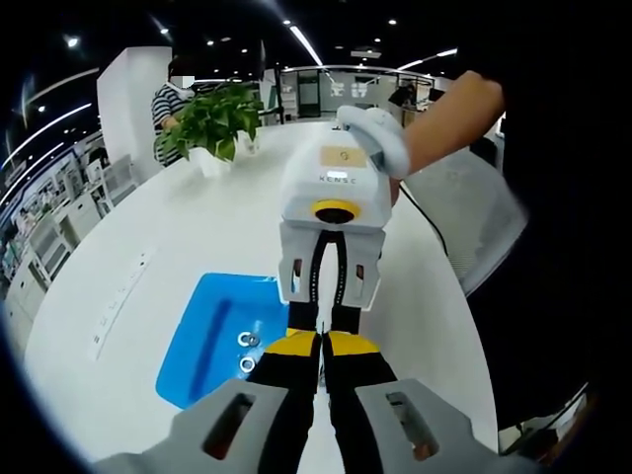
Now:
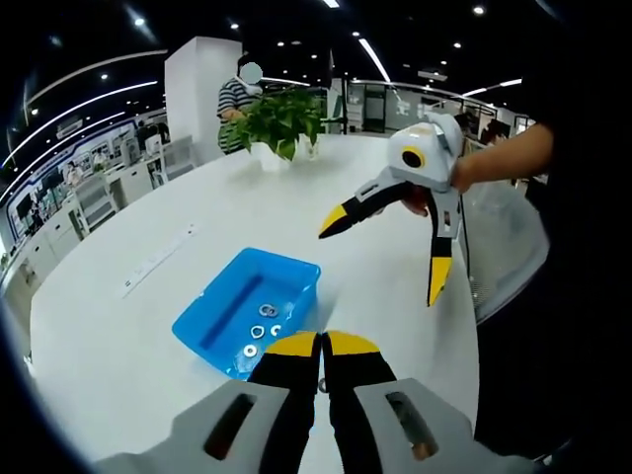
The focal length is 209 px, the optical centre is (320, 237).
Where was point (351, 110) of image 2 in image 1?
[285, 98]
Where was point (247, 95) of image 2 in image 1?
[180, 100]
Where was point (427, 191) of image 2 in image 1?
moved
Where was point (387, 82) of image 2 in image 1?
[320, 66]
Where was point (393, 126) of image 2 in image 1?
[328, 109]
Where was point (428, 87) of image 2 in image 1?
[361, 66]
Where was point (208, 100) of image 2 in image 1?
[143, 112]
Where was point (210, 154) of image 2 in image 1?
[151, 170]
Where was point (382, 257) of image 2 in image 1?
hidden
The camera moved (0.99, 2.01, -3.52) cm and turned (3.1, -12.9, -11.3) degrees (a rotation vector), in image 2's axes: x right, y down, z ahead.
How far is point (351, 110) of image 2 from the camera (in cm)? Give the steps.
Match in image 1: (285, 98)
Lens distortion: too large to triangulate
Estimated depth ~ 526.9 cm
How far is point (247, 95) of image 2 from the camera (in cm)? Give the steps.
Match in image 1: (180, 100)
Lens distortion: too large to triangulate
Estimated depth ~ 124.3 cm
